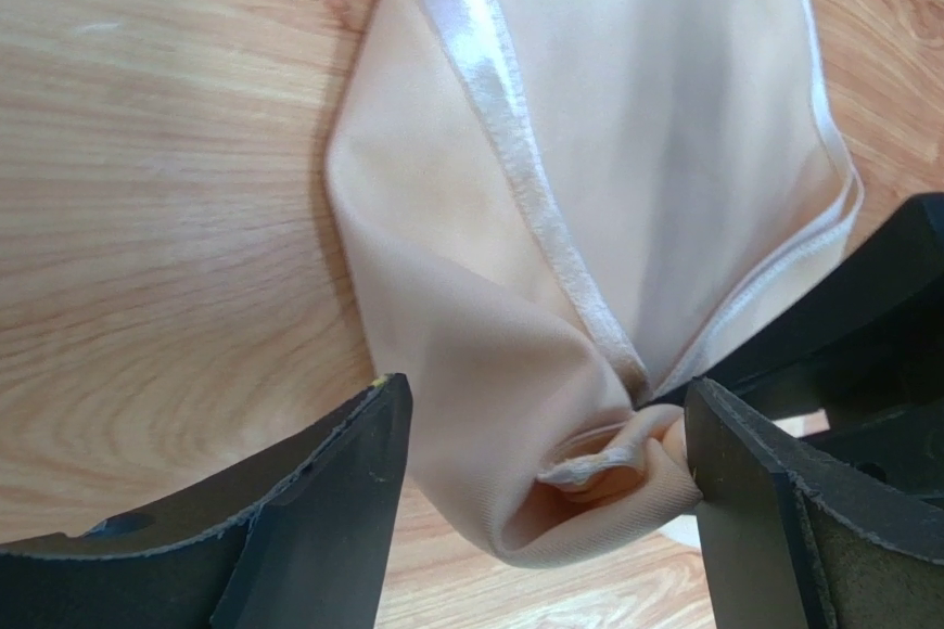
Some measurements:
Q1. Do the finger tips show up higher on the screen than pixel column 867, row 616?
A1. yes

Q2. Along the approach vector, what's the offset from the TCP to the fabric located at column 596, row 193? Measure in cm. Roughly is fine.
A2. 9

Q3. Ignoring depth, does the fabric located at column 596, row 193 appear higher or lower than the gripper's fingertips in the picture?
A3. higher

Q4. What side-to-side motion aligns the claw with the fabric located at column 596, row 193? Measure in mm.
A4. right by 14

